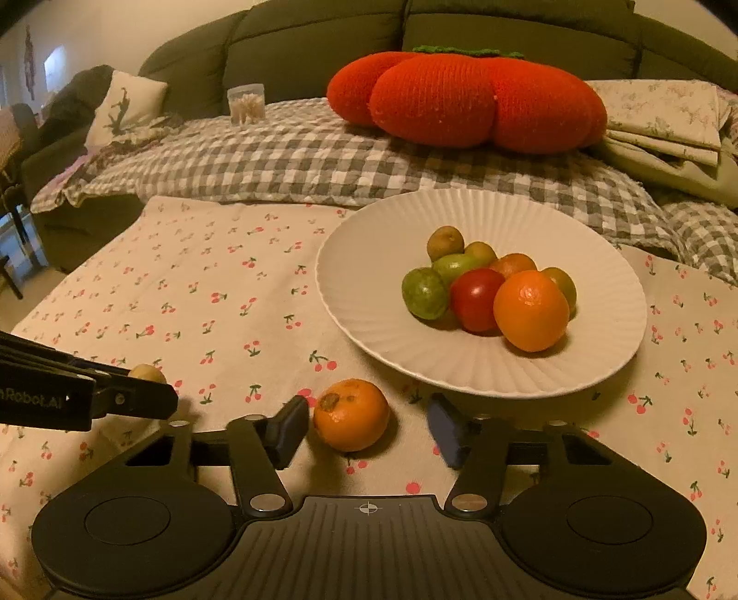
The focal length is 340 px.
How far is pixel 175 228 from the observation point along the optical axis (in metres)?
0.372

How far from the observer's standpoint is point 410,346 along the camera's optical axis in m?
0.173

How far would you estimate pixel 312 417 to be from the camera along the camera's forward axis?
173 millimetres

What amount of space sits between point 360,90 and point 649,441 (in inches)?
15.97

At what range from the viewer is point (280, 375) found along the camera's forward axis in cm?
19.4

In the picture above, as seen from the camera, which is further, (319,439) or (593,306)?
(593,306)

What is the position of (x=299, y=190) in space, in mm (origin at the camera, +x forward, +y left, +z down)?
(357, 78, -142)

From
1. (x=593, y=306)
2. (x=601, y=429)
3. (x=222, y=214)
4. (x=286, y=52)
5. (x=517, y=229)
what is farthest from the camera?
(x=286, y=52)

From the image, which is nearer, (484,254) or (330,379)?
(330,379)

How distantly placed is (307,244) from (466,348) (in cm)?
17.4

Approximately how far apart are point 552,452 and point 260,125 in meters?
0.555

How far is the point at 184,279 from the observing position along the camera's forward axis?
0.282 metres

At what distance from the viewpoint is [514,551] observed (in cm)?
4.2

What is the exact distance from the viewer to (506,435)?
0.084 metres

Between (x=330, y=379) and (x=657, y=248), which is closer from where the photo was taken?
(x=330, y=379)

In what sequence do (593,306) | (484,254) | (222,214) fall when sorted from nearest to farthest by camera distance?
(593,306)
(484,254)
(222,214)

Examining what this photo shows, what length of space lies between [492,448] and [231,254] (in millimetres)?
295

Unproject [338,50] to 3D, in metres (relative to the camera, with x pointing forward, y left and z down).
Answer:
(0.699, 0.084, -0.706)

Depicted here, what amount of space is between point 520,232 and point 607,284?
8.8 centimetres

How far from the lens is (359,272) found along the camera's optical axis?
0.223 meters

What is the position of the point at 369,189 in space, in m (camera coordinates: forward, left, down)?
(0.332, 0.001, -0.131)

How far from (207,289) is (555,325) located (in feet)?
0.843

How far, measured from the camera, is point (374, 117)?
31.5 cm
